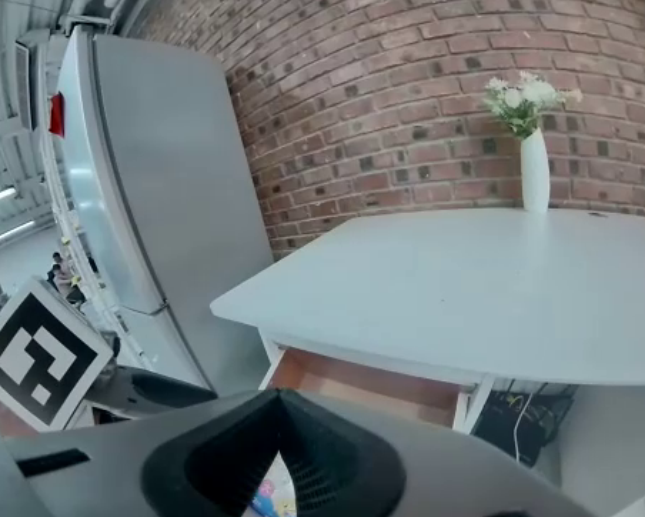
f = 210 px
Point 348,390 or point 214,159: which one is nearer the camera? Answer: Point 348,390.
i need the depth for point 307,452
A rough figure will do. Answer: 7 centimetres.
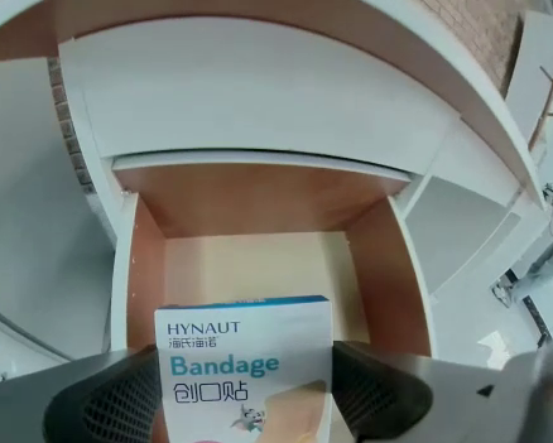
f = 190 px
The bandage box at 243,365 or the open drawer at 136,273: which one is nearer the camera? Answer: The bandage box.
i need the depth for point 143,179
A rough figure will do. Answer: 13 centimetres.
